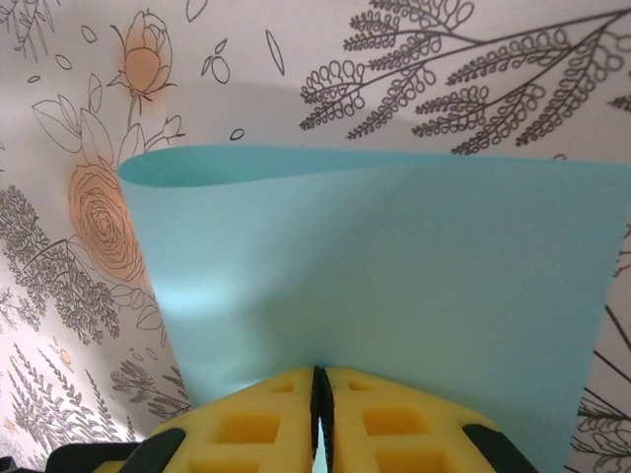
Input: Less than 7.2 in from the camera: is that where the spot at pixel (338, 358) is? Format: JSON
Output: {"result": true}
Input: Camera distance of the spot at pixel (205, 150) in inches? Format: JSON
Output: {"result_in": 3.4}
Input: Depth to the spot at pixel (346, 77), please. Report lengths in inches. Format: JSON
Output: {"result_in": 2.7}
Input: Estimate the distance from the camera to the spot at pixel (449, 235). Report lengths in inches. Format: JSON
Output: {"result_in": 2.6}
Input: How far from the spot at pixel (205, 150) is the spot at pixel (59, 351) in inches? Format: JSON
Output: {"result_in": 5.9}
